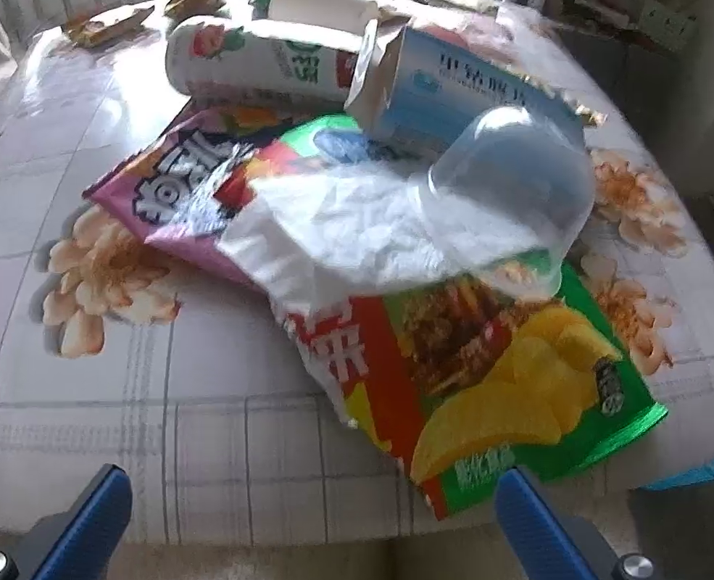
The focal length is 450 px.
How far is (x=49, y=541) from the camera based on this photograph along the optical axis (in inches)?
2.43

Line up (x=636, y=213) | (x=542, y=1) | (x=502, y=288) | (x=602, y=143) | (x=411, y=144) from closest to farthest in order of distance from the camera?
(x=502, y=288), (x=411, y=144), (x=636, y=213), (x=602, y=143), (x=542, y=1)

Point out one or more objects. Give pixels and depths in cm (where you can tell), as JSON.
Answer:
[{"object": "blue-white box", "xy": [454, 86], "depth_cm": 21.9}, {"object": "small wrappers", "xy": [106, 28], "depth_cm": 38.7}, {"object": "clear plastic cup", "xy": [519, 188]}, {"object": "bench", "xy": [106, 398], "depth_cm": 16.6}, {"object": "green chip bag", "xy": [497, 383], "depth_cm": 16.0}, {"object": "white crumpled wrapper", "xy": [345, 231], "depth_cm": 14.8}]

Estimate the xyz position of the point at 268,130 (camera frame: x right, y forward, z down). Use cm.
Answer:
(-5.3, 26.3, -10.1)

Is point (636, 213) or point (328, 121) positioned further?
point (636, 213)

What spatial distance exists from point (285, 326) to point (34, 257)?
0.527 ft

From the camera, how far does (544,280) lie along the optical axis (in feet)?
0.619

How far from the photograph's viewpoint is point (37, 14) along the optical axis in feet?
4.532

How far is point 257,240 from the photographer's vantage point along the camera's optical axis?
14.4 cm

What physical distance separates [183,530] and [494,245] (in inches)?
6.80

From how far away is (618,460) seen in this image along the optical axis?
17.7cm

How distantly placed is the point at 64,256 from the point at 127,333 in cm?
7.4

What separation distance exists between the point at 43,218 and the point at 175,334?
0.137 m

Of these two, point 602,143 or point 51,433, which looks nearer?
point 51,433

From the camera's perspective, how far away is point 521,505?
0.311 feet

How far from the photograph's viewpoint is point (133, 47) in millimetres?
379

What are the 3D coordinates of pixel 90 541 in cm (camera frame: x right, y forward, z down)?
(-5.7, 7.2, 5.3)

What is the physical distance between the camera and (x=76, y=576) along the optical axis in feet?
0.203
